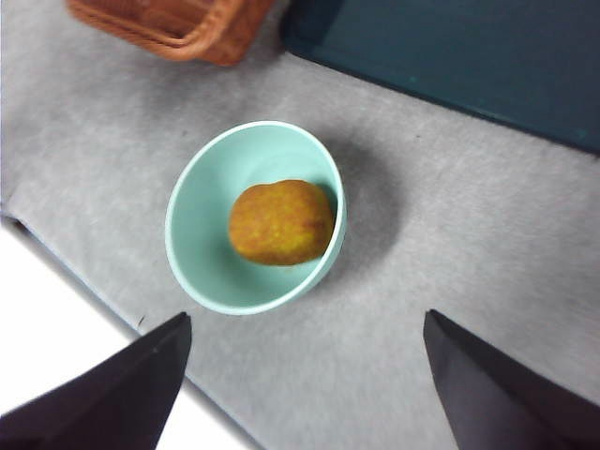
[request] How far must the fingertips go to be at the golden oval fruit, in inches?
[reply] 5.4
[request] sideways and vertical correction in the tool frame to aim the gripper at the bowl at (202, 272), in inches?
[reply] 2.8 left and 2.3 down
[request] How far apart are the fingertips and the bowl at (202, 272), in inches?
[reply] 6.8
